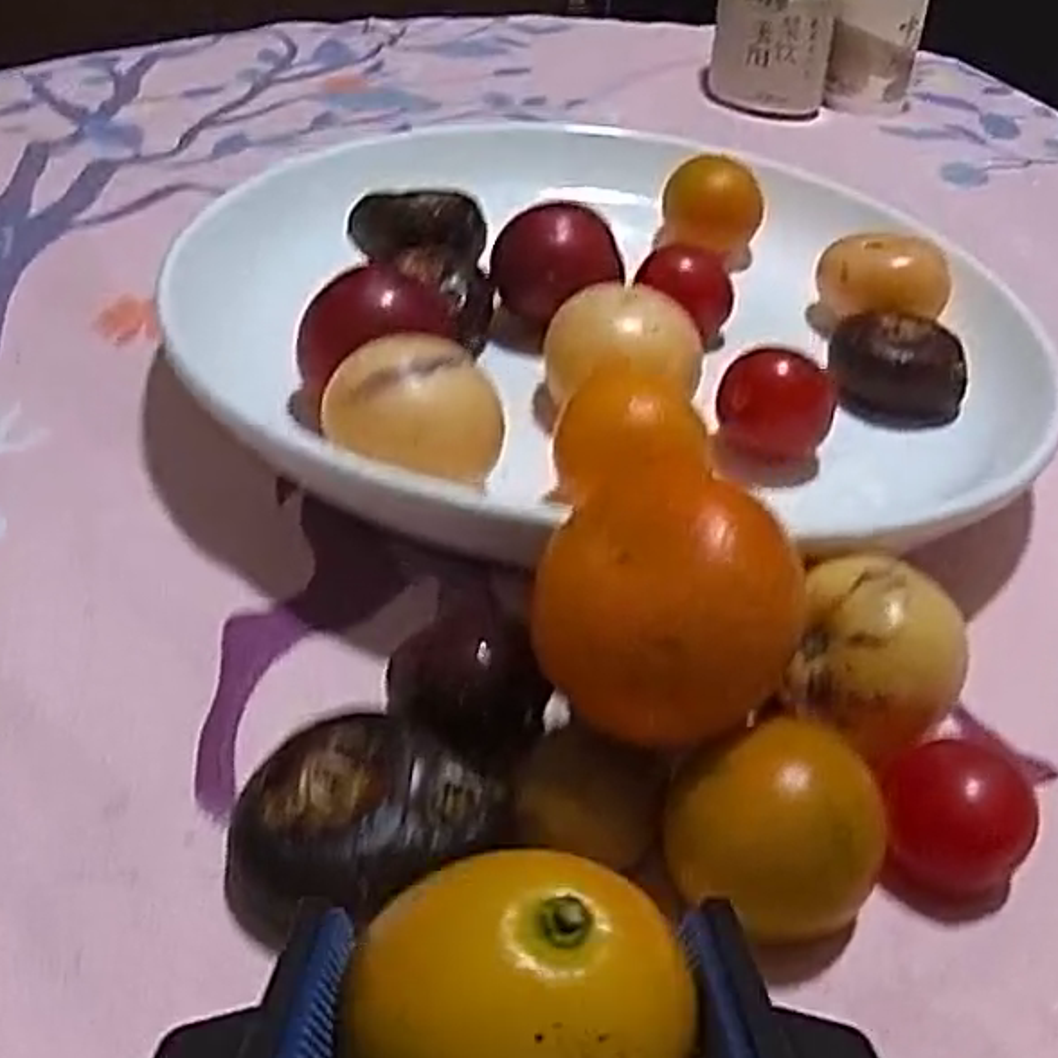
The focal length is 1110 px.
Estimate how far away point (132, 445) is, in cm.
28.3
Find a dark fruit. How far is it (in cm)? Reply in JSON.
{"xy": [461, 681], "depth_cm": 19.8}
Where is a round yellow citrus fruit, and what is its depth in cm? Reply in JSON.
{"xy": [522, 997], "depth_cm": 9.6}
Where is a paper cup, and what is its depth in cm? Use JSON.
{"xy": [882, 6], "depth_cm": 51.4}
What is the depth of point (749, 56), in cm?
52.5
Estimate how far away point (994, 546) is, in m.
0.27
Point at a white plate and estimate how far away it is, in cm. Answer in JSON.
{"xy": [261, 251], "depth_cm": 32.3}
